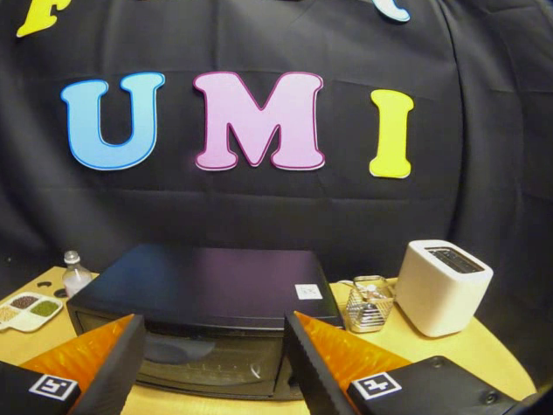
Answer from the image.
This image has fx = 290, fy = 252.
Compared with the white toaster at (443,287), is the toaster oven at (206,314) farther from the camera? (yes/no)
no
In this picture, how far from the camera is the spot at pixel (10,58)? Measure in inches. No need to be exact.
21 inches
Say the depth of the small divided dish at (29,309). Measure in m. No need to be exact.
0.41 meters
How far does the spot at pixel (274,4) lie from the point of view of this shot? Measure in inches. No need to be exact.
27 inches
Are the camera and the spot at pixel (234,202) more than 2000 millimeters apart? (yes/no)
no
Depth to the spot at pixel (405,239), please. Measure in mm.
900 millimeters
